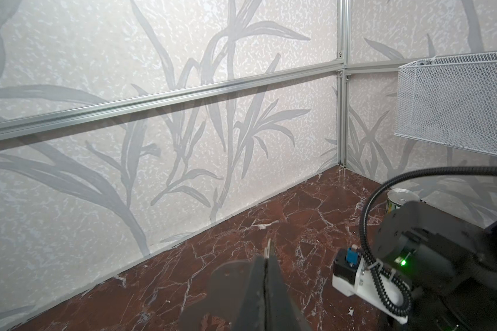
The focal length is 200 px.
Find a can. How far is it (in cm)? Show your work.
Location: (399, 195)
Opposite edges: (386, 202), (412, 191)
Apparent size = √((412 − 386)² + (202 − 191)²) = 28 px
Real size ≈ 8.2 cm
Distance = focal length × real size / apparent size = 200 × 8.2 / 28 = 58.6 cm
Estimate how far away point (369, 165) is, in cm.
80.8
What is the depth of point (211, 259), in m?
0.521
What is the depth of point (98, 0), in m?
0.409
